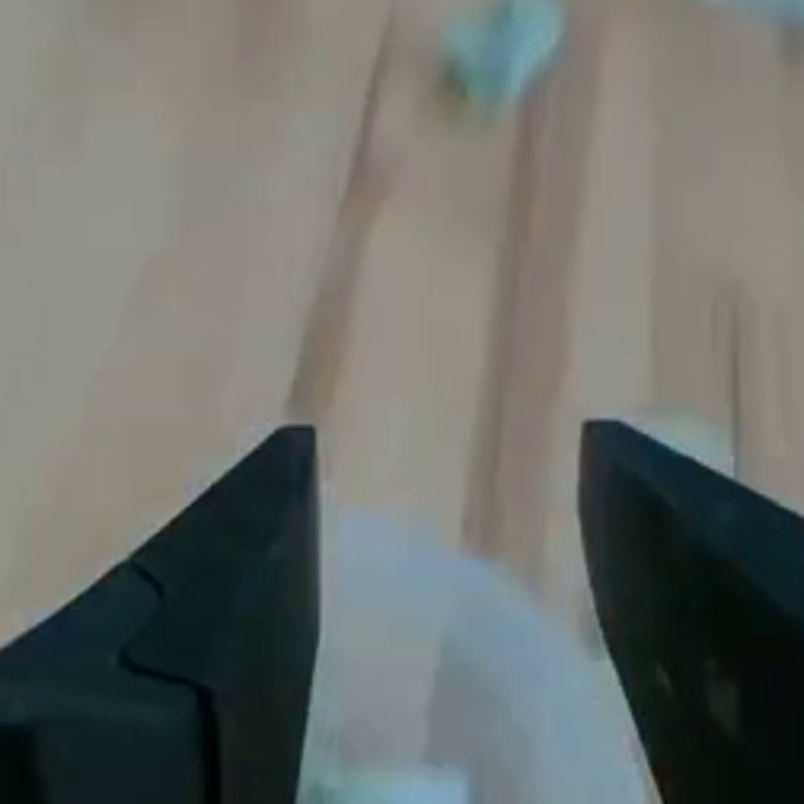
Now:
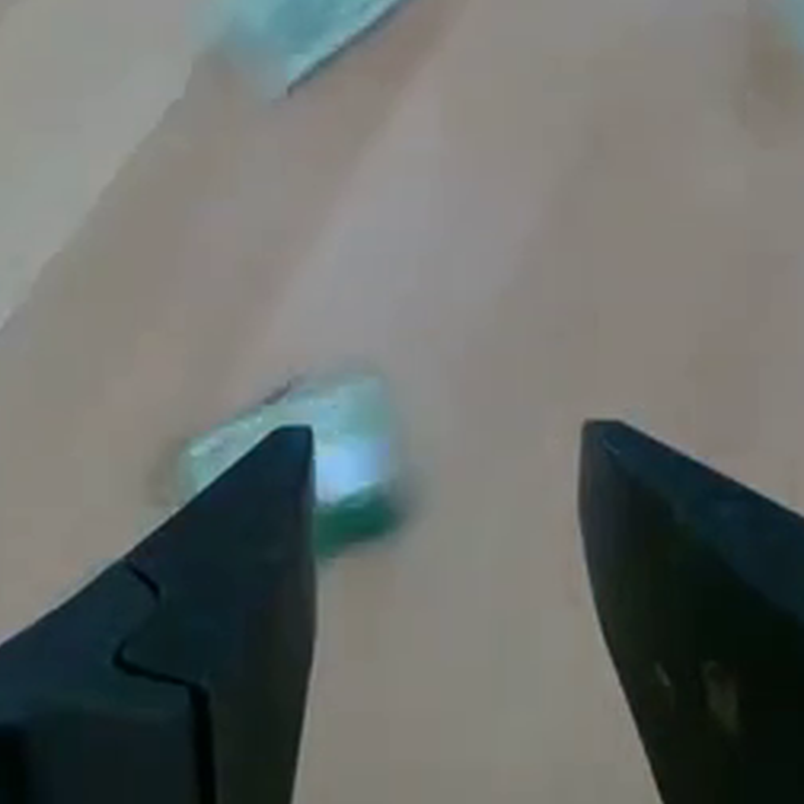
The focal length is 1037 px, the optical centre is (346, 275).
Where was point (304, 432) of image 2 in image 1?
on the gripper
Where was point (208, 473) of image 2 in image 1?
out of view
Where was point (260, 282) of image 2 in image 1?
out of view
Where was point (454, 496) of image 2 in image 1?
out of view
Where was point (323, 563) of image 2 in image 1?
out of view
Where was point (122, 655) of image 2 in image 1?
on the gripper
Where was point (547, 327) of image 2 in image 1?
[44, 145]
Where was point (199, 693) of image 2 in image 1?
on the gripper
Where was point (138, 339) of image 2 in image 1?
out of view
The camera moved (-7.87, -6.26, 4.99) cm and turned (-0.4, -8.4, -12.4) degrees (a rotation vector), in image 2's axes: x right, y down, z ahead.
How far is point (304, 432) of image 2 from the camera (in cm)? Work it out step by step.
Same point in image 1: it moves with the camera, so can't triangulate
Depth ≈ 10.6 cm
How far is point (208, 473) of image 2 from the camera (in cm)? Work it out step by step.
Same point in image 1: out of view, so can't triangulate
Depth ≈ 20.7 cm
